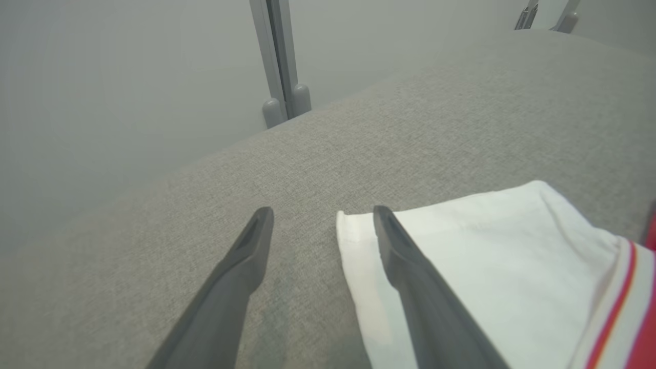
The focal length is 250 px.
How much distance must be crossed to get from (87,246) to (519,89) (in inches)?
15.79

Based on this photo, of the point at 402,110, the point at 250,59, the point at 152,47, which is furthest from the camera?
the point at 250,59

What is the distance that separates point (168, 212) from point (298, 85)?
1.509ft

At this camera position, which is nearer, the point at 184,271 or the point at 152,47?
the point at 184,271

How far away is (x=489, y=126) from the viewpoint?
0.711 ft

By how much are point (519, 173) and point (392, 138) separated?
94 mm

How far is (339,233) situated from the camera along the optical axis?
140 millimetres

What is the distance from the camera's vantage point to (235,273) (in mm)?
72

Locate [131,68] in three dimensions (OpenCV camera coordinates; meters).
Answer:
(-0.279, -0.179, 0.343)

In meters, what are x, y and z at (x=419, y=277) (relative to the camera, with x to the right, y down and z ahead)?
(0.026, 0.023, 0.071)

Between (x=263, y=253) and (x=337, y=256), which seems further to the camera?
(x=337, y=256)

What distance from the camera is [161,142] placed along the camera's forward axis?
42.7cm

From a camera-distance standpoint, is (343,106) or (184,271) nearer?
(184,271)

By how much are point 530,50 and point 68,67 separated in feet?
2.069

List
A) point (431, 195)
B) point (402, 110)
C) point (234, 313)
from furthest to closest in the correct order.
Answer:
point (402, 110) > point (431, 195) > point (234, 313)

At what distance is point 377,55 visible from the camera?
24.17 inches

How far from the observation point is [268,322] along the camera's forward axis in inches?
4.50

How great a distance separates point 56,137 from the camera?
0.329 m

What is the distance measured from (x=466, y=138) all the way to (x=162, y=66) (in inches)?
16.57

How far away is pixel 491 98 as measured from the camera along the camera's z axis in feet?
0.827

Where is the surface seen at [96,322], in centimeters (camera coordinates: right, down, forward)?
(-11.4, 6.2, 11.7)

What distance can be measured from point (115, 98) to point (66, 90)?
53mm

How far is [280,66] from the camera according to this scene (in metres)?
0.499
